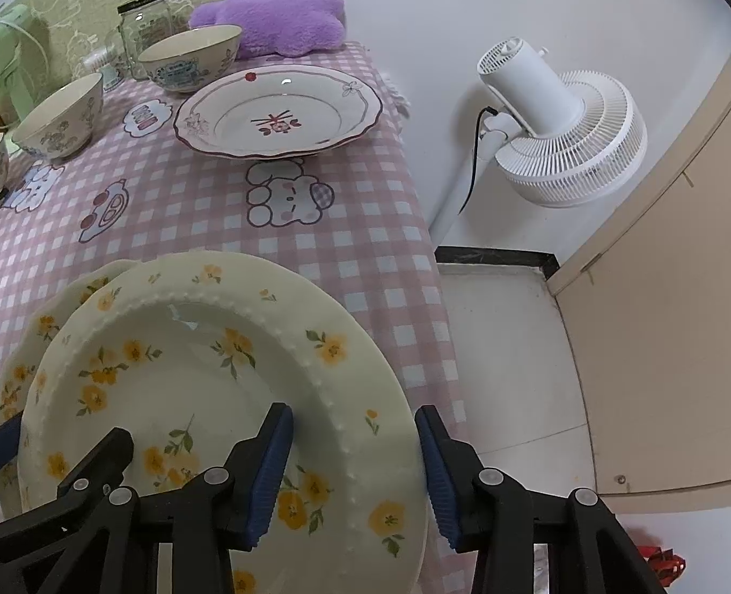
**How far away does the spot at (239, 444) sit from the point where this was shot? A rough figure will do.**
about 8 cm

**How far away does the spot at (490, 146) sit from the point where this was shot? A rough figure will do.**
about 49 cm

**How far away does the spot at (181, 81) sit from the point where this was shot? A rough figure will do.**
about 26 cm

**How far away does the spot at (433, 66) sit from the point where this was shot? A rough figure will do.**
about 49 cm

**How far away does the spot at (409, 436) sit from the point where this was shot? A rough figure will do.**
about 10 cm

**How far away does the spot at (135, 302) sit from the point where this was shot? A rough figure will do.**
about 12 cm

